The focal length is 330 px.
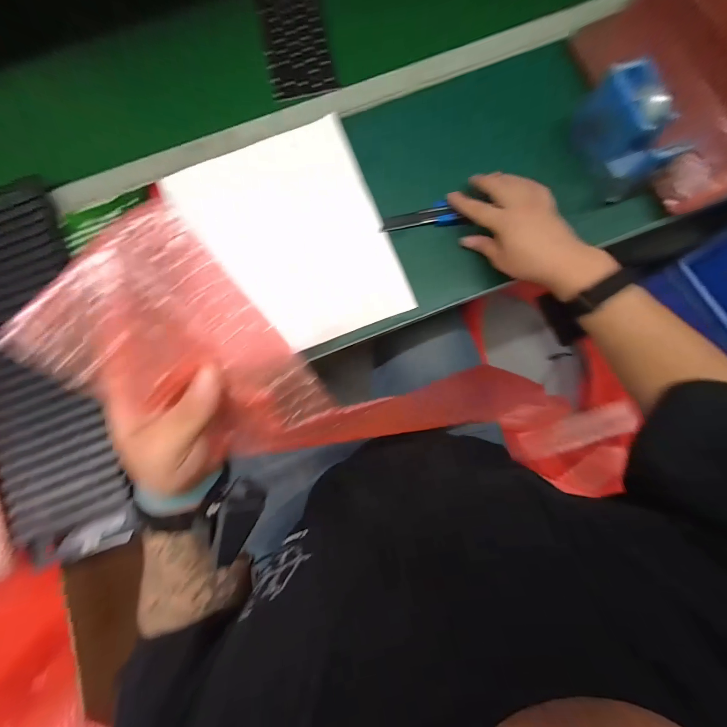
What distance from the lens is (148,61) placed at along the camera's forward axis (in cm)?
57.9

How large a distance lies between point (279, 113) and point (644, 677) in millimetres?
744

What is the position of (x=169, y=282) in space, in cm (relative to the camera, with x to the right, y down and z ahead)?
(-9.9, -4.2, 16.7)

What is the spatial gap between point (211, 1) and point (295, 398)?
691 millimetres

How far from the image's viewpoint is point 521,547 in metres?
0.398

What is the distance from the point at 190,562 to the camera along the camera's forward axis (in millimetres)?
274

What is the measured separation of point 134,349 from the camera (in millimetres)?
170

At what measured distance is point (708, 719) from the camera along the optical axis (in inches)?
10.39

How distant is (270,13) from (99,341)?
0.602m

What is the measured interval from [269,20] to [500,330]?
1090mm

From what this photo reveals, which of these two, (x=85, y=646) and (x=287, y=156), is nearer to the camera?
(x=287, y=156)

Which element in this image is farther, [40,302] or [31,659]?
[31,659]

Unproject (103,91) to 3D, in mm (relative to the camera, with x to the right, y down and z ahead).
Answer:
(-480, -502, 605)

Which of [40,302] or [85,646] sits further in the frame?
[85,646]

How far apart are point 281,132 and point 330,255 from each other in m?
0.189

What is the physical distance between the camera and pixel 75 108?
0.612 m

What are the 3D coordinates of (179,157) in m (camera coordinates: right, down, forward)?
(-0.244, -0.272, 0.433)

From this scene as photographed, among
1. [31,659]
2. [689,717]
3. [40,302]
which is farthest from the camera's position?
[31,659]

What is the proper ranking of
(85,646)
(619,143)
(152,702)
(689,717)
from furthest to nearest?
(85,646), (619,143), (689,717), (152,702)

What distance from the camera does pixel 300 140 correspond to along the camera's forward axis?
0.455 m

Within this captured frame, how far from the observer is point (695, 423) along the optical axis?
38.4 centimetres

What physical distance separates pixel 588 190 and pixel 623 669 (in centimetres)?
52.2

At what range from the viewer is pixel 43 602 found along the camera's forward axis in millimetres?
727
